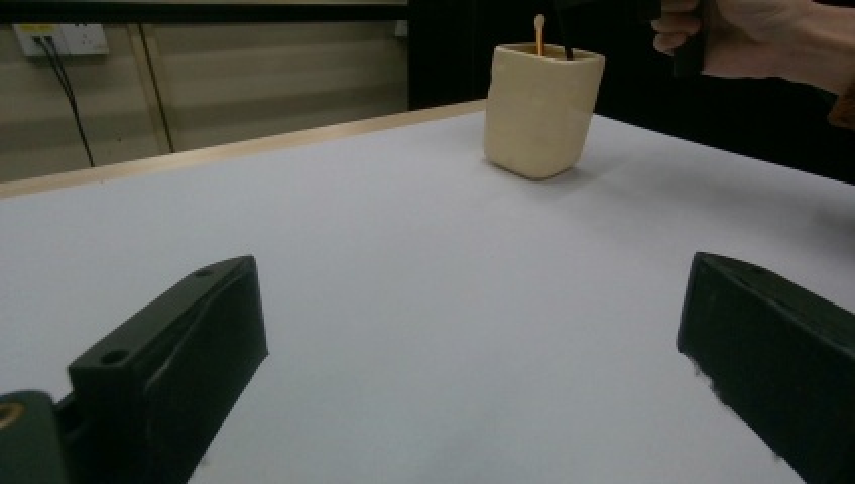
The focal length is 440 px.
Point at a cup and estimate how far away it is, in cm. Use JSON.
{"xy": [543, 111], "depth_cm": 38.1}
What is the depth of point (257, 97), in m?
1.51
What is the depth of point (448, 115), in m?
0.64
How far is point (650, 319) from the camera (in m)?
0.26
